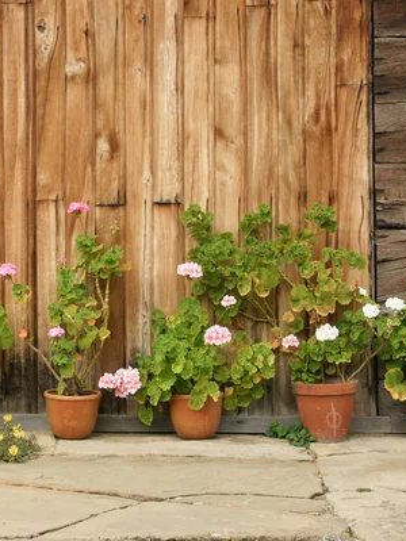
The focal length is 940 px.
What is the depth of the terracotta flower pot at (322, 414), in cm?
448.8
